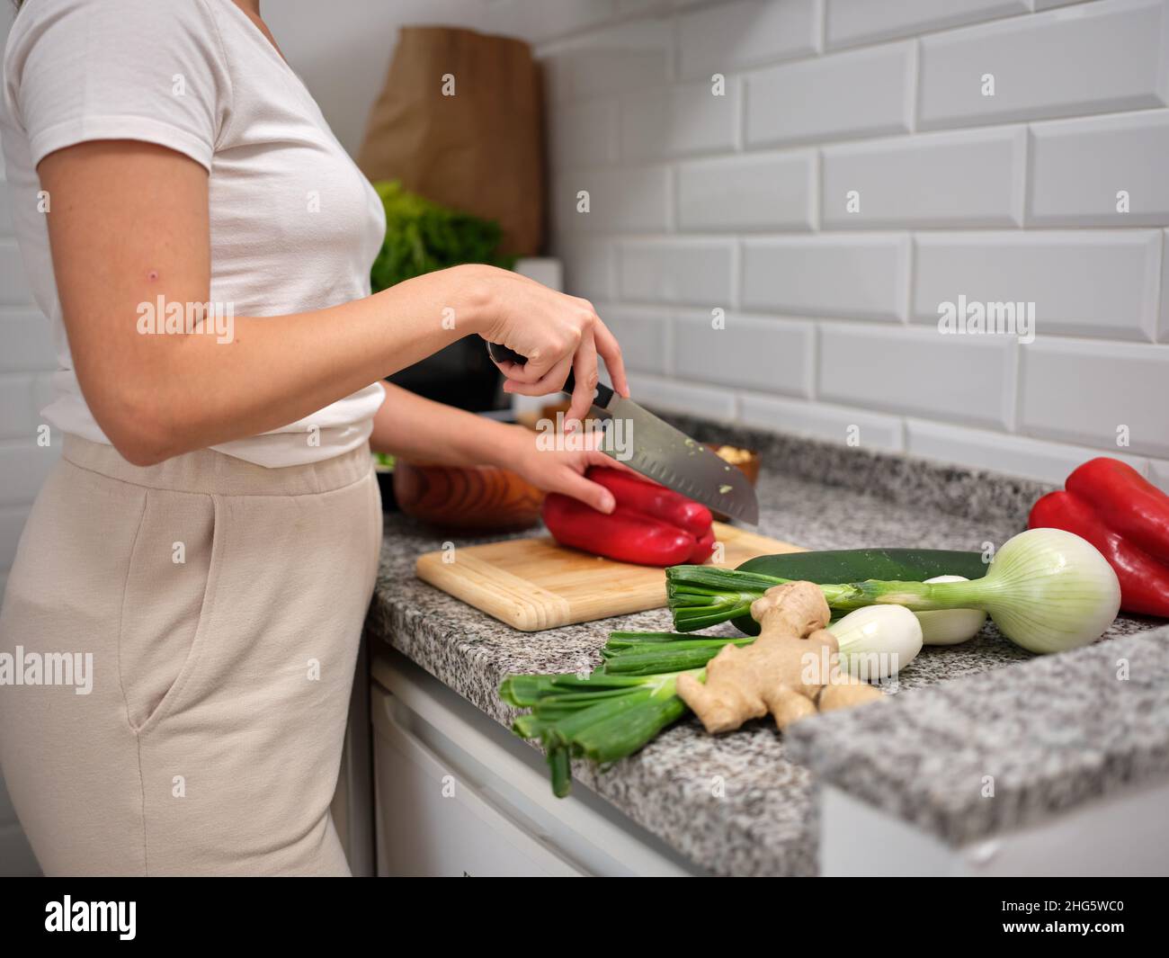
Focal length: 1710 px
Lengthwise, the green onion at (1010,592) comes in at around one foot.
From the camera's viewpoint, the closer of the whole red bell pepper at (634,522) and the green onion at (1010,592) is the green onion.
Between the paper bag at (463,128) and the zucchini at (863,568), the object deeper in the scene is the paper bag.
